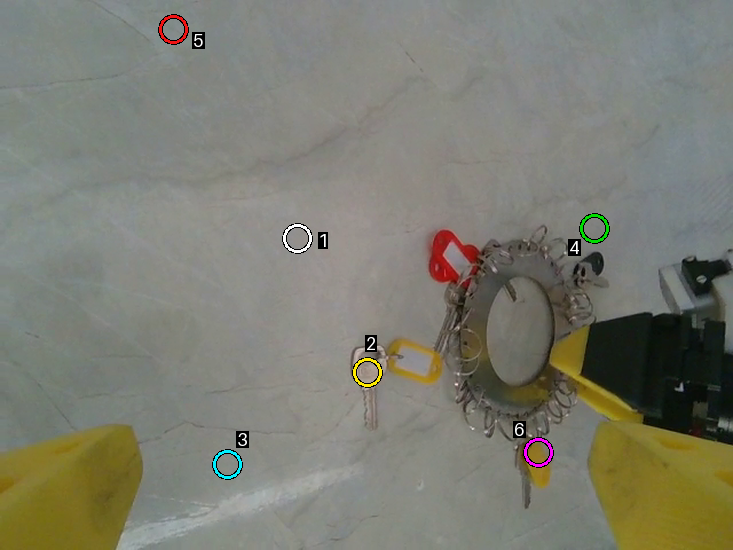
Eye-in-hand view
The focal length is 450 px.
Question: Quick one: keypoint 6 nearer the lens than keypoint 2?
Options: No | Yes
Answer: No

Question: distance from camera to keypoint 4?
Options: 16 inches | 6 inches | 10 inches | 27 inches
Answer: 16 inches

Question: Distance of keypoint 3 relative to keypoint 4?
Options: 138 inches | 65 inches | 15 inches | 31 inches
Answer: 15 inches

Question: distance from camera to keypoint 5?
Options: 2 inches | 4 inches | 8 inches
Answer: 8 inches

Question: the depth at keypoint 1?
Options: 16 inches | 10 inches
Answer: 10 inches

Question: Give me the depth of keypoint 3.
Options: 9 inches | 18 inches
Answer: 9 inches

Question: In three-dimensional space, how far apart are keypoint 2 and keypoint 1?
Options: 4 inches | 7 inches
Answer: 4 inches

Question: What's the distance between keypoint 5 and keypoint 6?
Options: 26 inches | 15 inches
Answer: 15 inches

